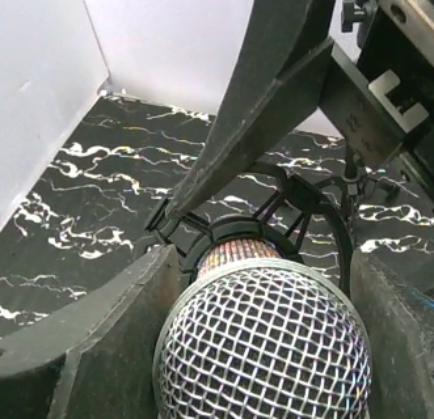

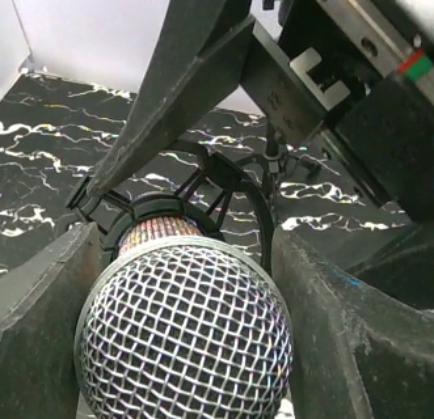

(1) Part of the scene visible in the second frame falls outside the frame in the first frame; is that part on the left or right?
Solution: right
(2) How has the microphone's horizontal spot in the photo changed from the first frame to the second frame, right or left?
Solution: left
